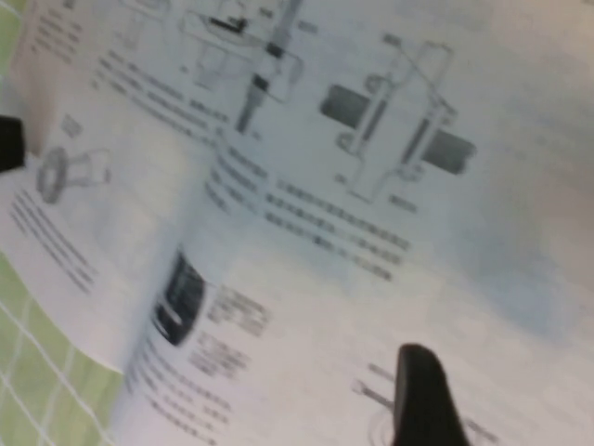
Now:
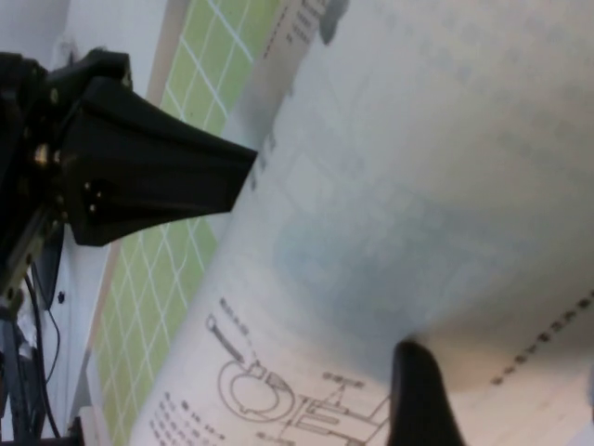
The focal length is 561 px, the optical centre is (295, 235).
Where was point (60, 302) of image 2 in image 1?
out of view
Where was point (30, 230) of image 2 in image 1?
out of view
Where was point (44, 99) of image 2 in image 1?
out of view
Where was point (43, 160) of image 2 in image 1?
out of view
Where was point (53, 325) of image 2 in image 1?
out of view
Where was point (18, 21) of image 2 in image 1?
out of view
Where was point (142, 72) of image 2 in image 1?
out of view
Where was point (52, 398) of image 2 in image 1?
out of view
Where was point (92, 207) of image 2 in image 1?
out of view
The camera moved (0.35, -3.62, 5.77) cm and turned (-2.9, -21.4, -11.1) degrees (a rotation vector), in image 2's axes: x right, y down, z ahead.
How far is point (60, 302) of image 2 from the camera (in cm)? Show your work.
Match in image 1: out of view, so can't triangulate
Depth by eye ≈ 73.4 cm
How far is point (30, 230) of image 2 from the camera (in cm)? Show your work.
Match in image 1: out of view, so can't triangulate
Depth by eye ≈ 21.4 cm
